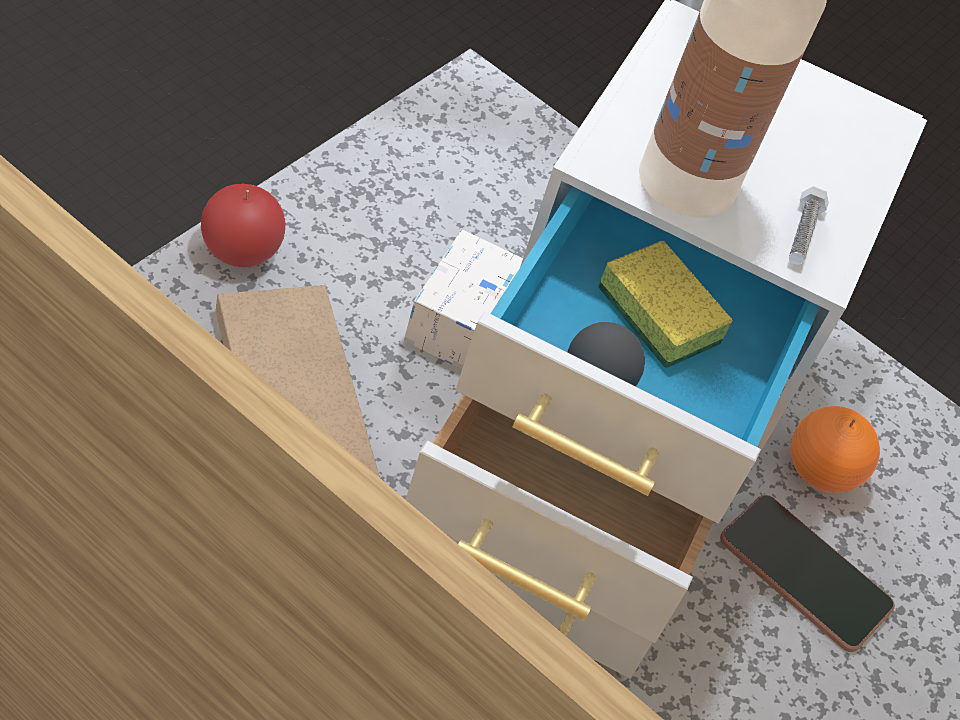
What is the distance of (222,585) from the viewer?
793 millimetres

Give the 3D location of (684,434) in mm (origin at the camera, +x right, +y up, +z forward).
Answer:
(138, -50, 1076)

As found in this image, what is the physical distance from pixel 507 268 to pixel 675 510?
0.298 m

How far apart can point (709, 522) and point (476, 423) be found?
204 millimetres

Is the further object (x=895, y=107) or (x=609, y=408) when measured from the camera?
(x=895, y=107)

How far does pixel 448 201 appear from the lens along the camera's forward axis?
153.8 centimetres

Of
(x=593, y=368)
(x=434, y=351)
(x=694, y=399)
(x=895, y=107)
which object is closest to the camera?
(x=593, y=368)

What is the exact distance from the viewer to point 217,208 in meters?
1.392

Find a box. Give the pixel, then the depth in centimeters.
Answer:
(459,297), 139.0 centimeters

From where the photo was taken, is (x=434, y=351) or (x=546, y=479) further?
(x=434, y=351)

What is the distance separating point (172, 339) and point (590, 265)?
1.960ft

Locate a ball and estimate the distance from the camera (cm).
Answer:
[610,350], 112.9 cm

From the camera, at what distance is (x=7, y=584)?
1.008 meters

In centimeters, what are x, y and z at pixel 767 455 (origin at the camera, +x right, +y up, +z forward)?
(25.6, -8.5, 142.5)

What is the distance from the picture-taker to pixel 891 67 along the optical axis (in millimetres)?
3285

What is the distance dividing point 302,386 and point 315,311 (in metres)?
0.083

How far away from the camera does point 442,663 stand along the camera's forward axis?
68.6 cm

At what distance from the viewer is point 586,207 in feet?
4.227

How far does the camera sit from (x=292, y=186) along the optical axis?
1.509 m
